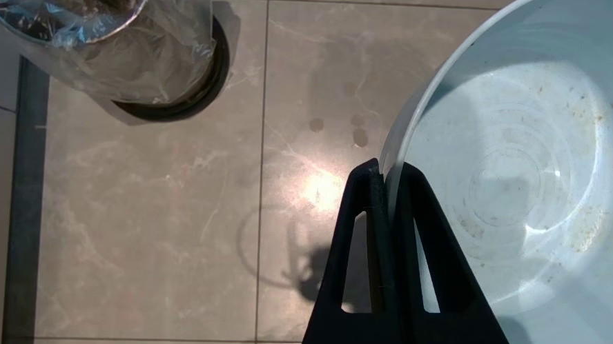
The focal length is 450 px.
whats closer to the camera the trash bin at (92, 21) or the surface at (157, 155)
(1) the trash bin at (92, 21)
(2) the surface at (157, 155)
(1) the trash bin at (92, 21)

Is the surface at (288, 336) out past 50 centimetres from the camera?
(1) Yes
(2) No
(1) Yes

